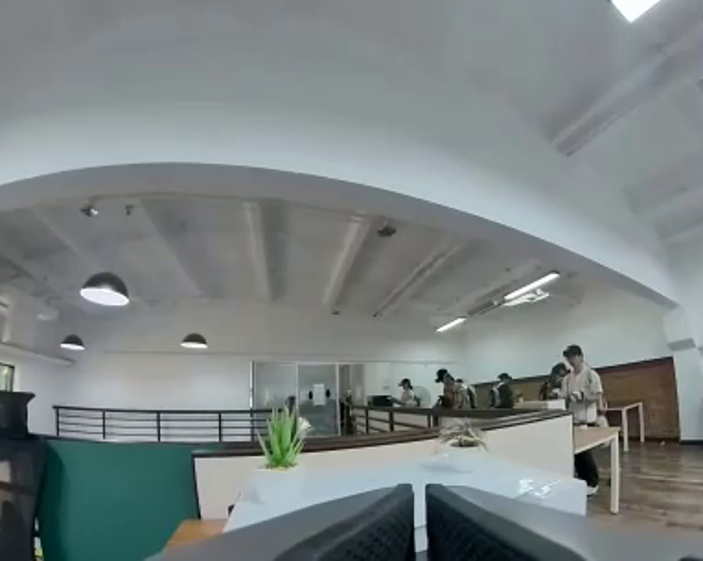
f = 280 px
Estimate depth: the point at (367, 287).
The depth is 546.0 centimetres.
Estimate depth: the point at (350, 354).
The depth is 542.4 centimetres.
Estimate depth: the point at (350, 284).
The depth is 536.7 centimetres.
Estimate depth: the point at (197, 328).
The depth is 523.5 centimetres.
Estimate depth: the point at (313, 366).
The depth is 517.8 centimetres.
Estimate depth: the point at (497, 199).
The depth is 161.5 centimetres.
